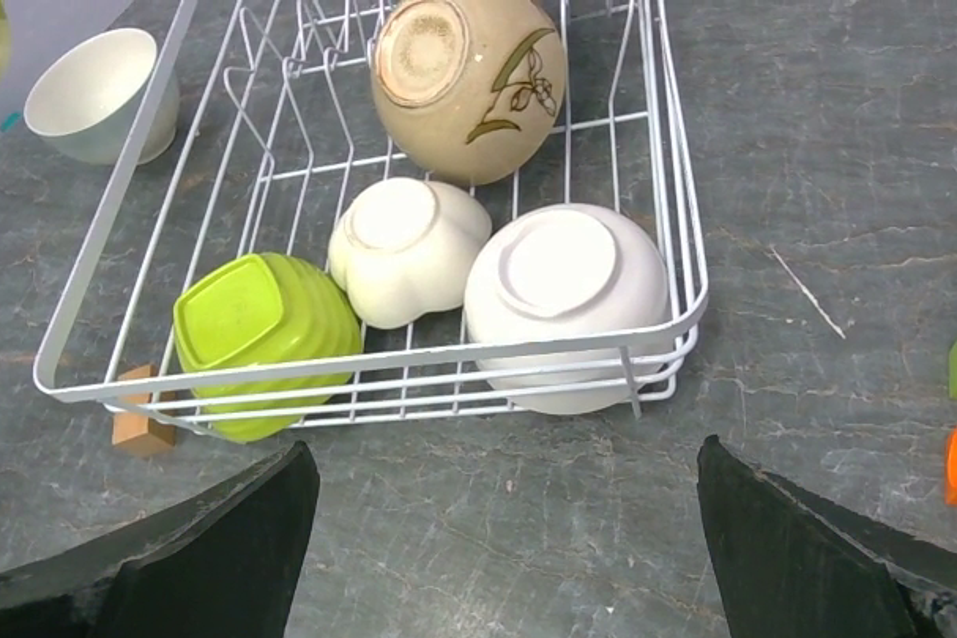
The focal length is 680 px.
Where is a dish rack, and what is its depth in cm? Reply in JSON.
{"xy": [300, 150], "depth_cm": 52.3}
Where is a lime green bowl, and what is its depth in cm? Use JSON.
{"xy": [262, 314], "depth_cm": 35.5}
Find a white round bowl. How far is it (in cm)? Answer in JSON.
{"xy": [81, 103], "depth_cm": 55.5}
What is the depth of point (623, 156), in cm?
43.6
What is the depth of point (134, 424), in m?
0.405
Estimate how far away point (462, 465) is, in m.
0.366
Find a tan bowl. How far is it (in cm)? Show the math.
Location: (472, 54)
Endpoints: (372, 92), (563, 92)
Size in pixels = 563 − 372 = 191 px
Real size ≈ 10.7 cm
Depth = focal length × real size ÷ size in pixels = 680 × 10.7 ÷ 191 = 38.1 cm
